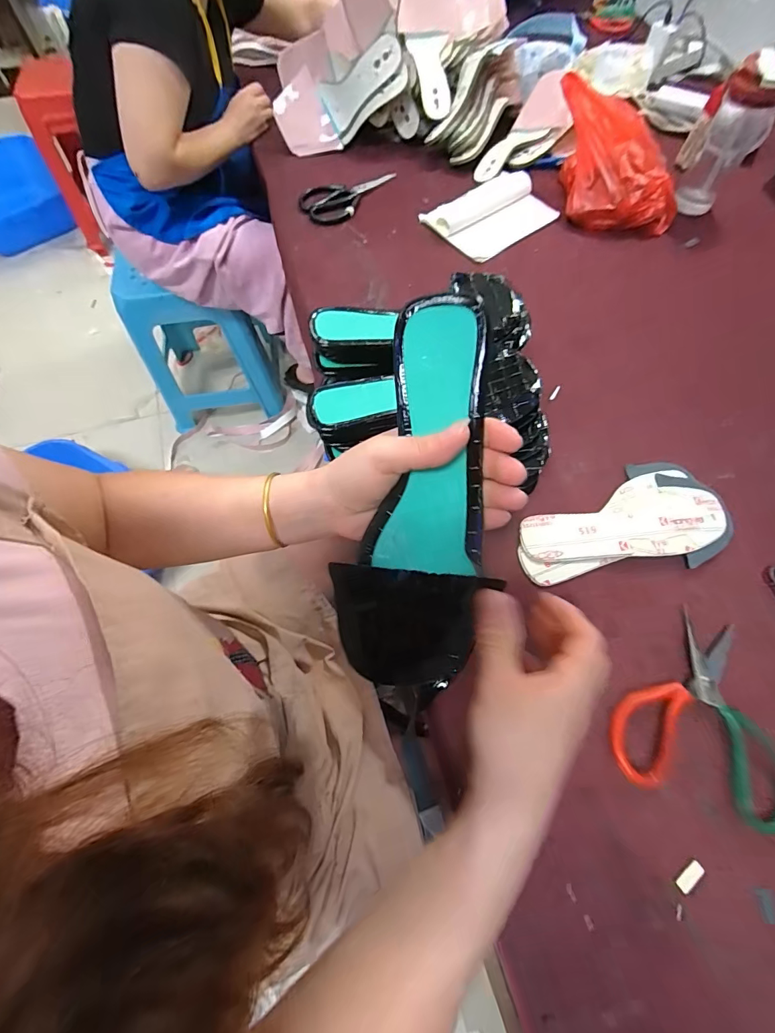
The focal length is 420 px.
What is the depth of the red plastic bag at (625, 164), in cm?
71.4
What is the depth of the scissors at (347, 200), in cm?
78.1
